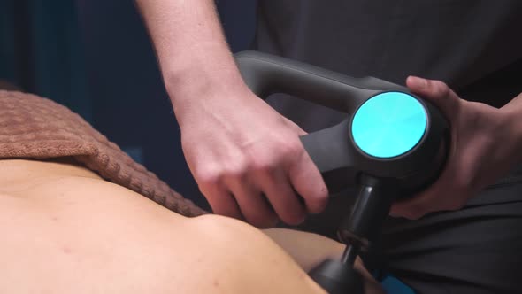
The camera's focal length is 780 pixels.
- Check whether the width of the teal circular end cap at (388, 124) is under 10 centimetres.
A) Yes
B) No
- A
